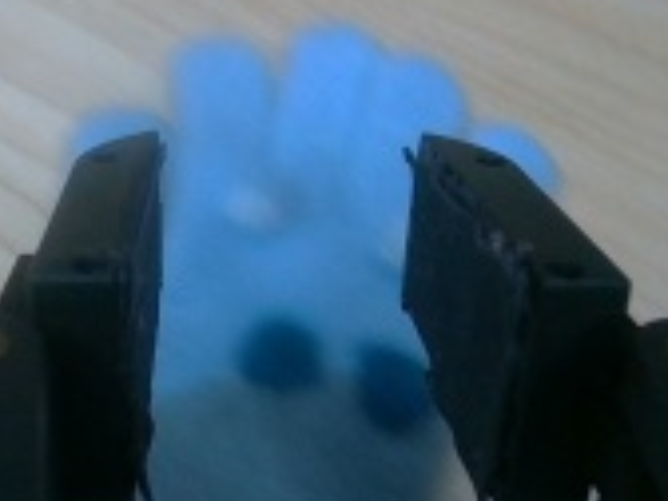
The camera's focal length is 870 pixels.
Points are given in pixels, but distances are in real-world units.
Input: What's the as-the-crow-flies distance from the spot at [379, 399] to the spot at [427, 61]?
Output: 72 mm
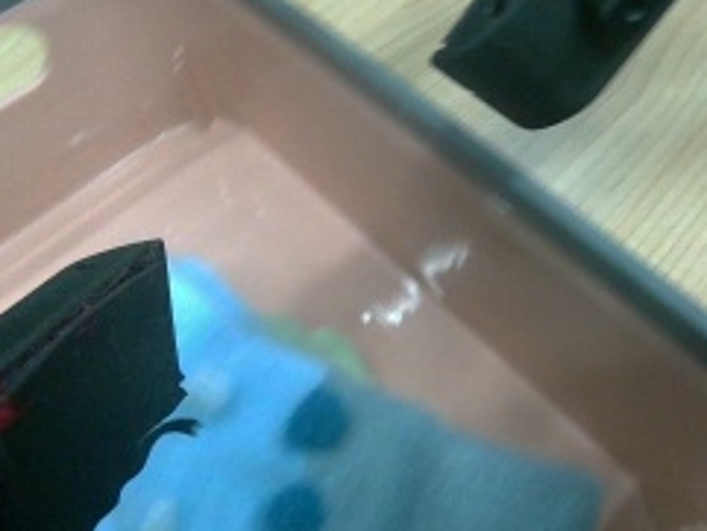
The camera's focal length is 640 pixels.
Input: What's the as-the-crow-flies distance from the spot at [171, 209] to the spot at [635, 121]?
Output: 192 mm
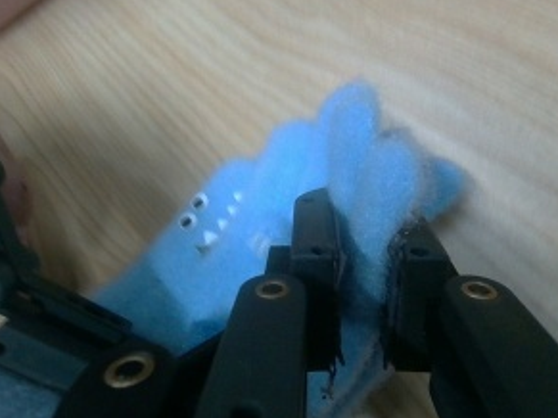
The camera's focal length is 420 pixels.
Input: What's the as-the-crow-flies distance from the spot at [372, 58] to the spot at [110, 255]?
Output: 118 mm
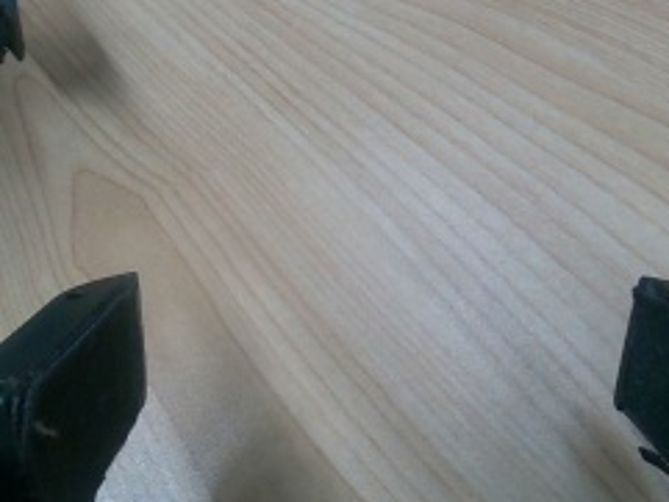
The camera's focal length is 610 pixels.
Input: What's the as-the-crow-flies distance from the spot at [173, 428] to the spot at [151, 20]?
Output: 149 mm
